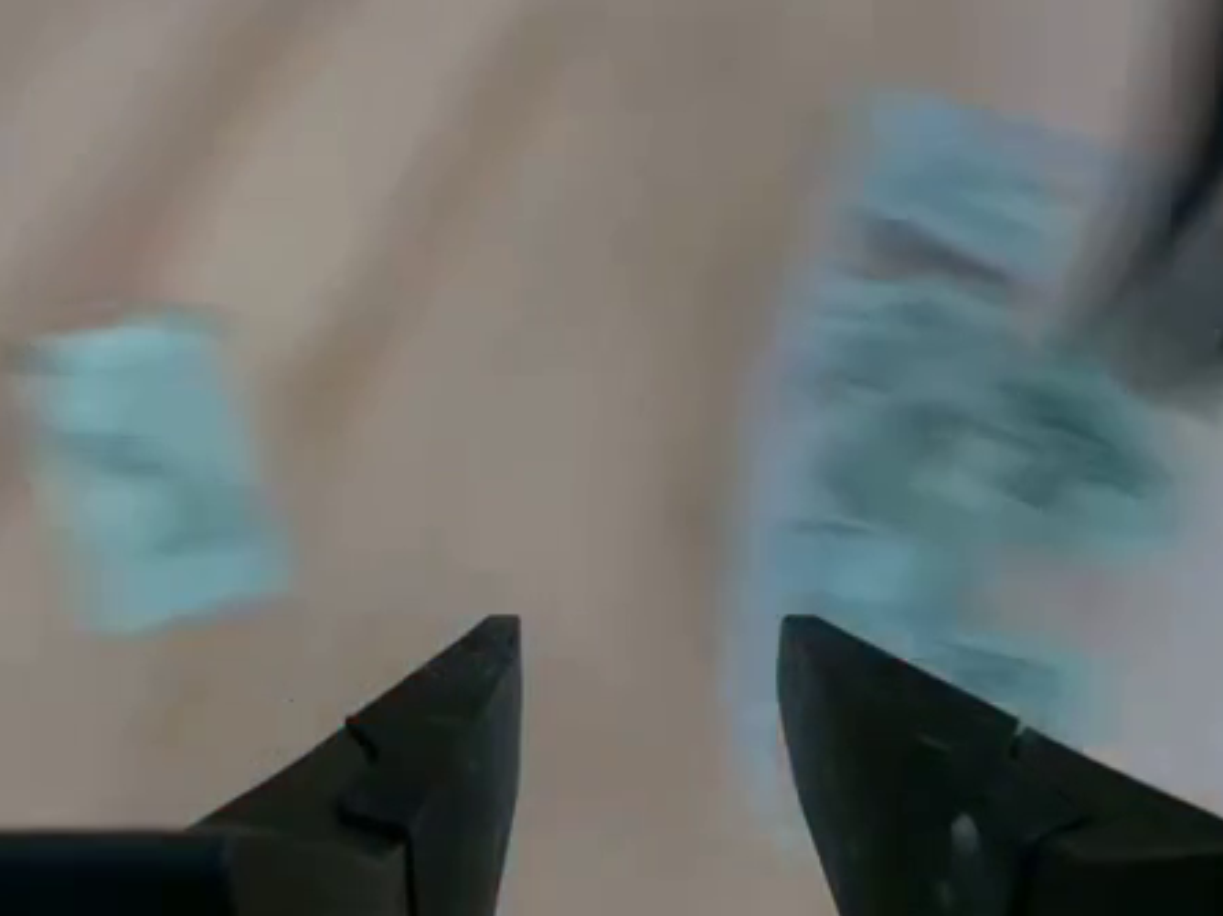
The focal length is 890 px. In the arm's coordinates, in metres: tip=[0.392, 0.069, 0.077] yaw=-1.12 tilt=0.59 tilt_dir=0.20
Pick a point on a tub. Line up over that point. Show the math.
Tub: pixel (955, 412)
Spot straight below the gripper: (545, 666)
Offset right in the image: about 0.099 m
Offset up in the image: about 0.061 m
Image right, in the arm's axes = (cos(yaw), sin(yaw)) = (cos(-1.12), sin(-1.12)) = (0.436, -0.900)
Image up, in the arm's axes = (-sin(yaw), cos(yaw)) = (0.900, 0.436)
Move = offset right * image right + offset up * image up = 0.099 * (0.436, -0.900) + 0.061 * (0.900, 0.436) = (0.098, -0.063) m
New position = tip + move = (0.392, 0.069) + (0.098, -0.063) = (0.490, 0.006) m
Distance to move = sqrt(0.098^2 + (-0.063)^2) = 0.117 m
Lined up before moving (within 0.02 m)? 0.117 >= 0.02, so no
